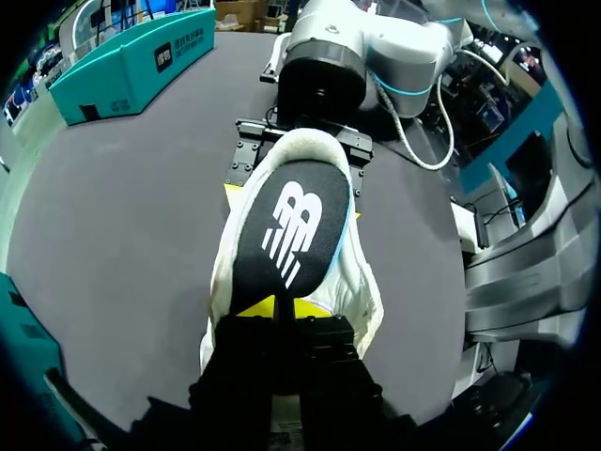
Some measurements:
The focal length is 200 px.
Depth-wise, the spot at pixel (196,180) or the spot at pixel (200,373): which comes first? The spot at pixel (200,373)
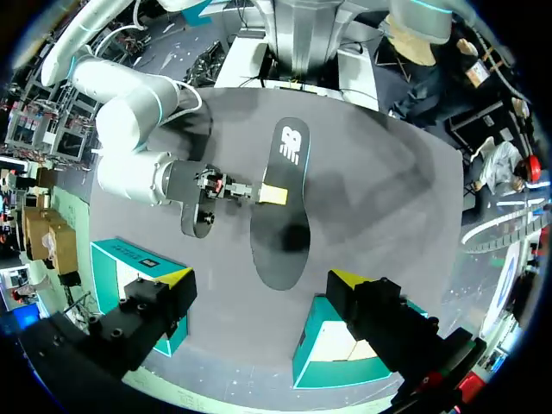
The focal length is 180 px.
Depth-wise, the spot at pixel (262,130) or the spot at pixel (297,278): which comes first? The spot at pixel (297,278)
